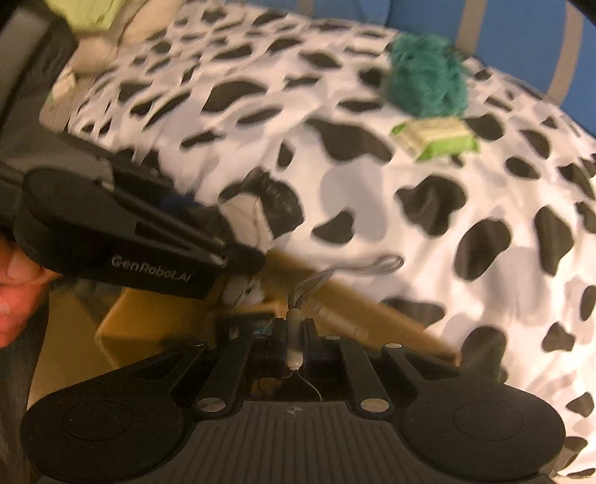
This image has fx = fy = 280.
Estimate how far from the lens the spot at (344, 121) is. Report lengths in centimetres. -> 29.7 centimetres
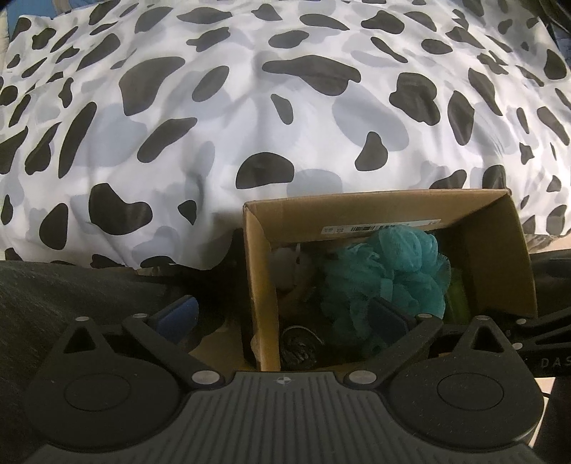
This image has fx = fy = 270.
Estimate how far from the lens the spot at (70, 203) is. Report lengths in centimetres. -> 21.1 centimetres
